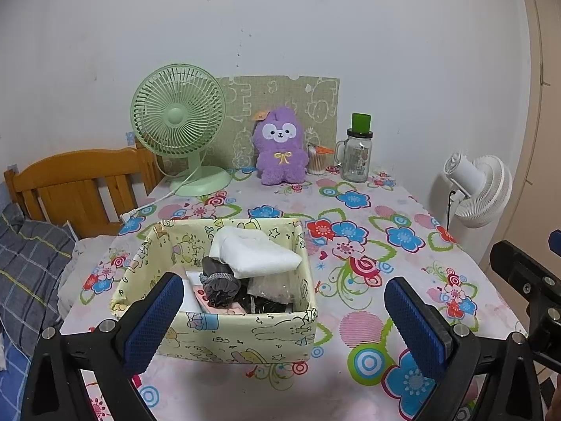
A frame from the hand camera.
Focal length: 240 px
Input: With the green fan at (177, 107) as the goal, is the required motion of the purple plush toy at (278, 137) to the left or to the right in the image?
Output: left
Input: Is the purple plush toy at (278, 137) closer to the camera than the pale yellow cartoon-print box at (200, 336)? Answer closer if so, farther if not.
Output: farther
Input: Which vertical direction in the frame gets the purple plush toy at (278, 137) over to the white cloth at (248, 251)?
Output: down
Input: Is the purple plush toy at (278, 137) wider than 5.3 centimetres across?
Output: yes
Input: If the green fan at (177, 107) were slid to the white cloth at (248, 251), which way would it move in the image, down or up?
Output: down
